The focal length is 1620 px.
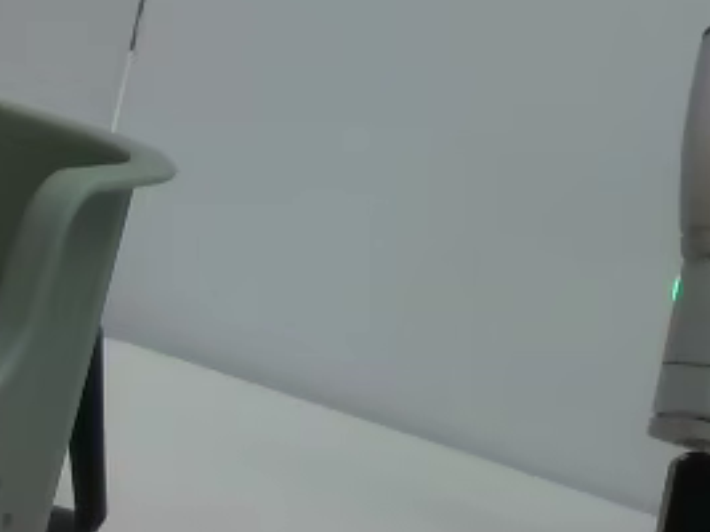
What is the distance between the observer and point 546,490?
0.832 meters

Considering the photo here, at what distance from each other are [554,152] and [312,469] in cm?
20.9

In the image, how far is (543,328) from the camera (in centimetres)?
84.9

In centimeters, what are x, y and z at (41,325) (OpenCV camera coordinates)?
(-6.0, 1.1, 30.9)

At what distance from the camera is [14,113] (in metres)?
0.375

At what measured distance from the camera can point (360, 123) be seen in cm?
86.8

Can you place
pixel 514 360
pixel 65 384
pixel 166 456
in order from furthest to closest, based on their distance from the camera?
1. pixel 514 360
2. pixel 166 456
3. pixel 65 384

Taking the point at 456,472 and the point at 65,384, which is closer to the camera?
the point at 65,384

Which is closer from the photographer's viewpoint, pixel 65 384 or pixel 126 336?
pixel 65 384

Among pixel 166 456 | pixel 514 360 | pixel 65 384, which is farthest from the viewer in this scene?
pixel 514 360

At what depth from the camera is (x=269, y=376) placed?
2.946 ft

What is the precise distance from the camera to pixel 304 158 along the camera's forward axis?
34.62 inches

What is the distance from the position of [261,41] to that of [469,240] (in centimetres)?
15.8

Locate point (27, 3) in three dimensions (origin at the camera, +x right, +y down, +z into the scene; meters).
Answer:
(-0.161, -0.129, 0.789)

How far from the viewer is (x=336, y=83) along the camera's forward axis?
870mm

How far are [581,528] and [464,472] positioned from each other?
0.235ft

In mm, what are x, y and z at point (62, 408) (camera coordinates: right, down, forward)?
(-61, 30, 339)

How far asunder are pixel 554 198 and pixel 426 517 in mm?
193

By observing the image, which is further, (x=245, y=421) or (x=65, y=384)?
(x=245, y=421)

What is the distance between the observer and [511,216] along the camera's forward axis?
0.849 metres

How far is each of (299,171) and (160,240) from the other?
0.092m

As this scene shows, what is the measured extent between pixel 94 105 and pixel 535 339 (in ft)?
0.891

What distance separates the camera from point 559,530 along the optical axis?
2.538ft
